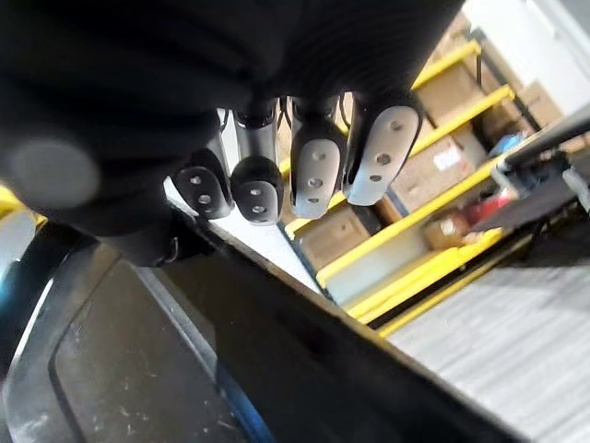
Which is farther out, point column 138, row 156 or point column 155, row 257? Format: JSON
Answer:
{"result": "point column 155, row 257"}
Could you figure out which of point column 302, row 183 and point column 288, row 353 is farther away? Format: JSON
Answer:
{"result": "point column 302, row 183"}
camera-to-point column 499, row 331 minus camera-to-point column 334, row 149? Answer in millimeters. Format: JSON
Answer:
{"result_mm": 988}
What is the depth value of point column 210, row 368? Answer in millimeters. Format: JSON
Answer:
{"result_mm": 110}
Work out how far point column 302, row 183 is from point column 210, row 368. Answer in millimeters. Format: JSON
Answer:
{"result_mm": 83}
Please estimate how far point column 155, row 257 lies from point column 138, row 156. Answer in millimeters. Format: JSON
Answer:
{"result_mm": 56}
